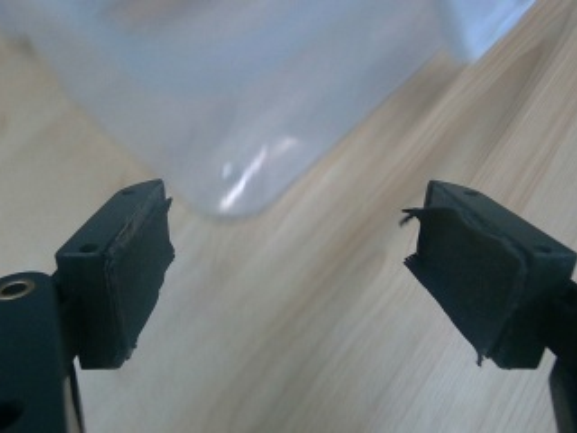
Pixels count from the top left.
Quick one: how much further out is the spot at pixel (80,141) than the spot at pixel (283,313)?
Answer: 0.050 metres
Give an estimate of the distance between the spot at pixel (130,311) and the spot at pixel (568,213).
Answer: 0.213 metres
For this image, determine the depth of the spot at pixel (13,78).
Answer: 0.252 metres
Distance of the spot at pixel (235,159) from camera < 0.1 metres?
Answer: no
